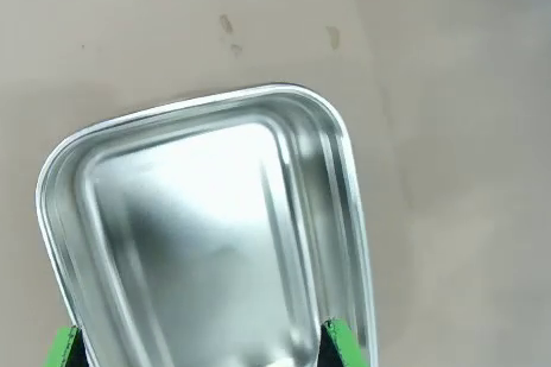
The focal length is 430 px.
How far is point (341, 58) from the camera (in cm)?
22.0
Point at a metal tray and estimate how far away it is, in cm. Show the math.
Pixel: (200, 220)
Edge pixels: (71, 312), (367, 256)
Size in the image = √((367 − 71)² + (312 − 256)²) = 301 px
Real size ≈ 17.1 cm
Depth = focal length × real size / size in the image = 430 × 17.1 / 301 = 24.4 cm
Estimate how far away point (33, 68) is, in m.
0.192
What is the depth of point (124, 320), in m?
0.229
